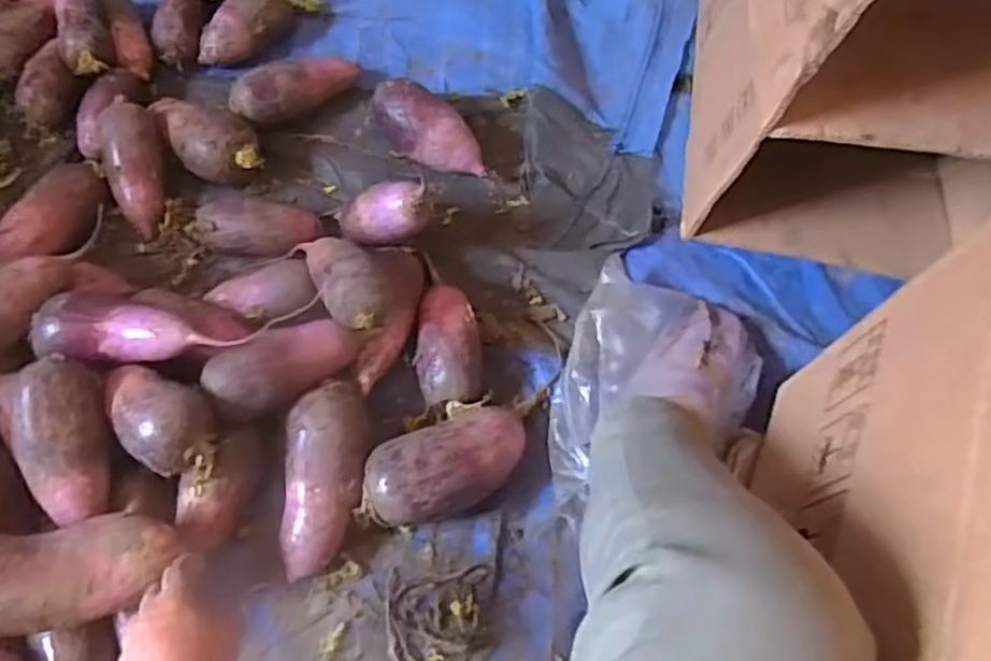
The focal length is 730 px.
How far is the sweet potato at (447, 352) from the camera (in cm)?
75.3
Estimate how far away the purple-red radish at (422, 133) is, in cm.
88.6
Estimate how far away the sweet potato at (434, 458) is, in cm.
68.6
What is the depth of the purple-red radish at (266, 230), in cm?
81.1
